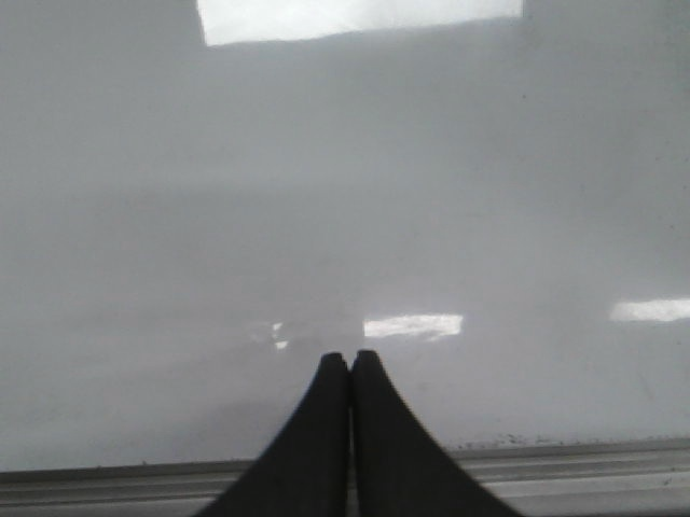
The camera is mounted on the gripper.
> What distance separates the surface at (13, 459) from the camera?
160 mm
> Determine whether the surface at (45, 473) is positioned at a distance of less than 400 mm from the camera.
yes
> Which one is more distant from the lens: the surface at (322, 152) or the surface at (321, 451)?
the surface at (322, 152)
> Distance of the surface at (323, 25) from the lens?
176 mm
> In this picture, how far from the camera is the surface at (657, 334)?
174 mm
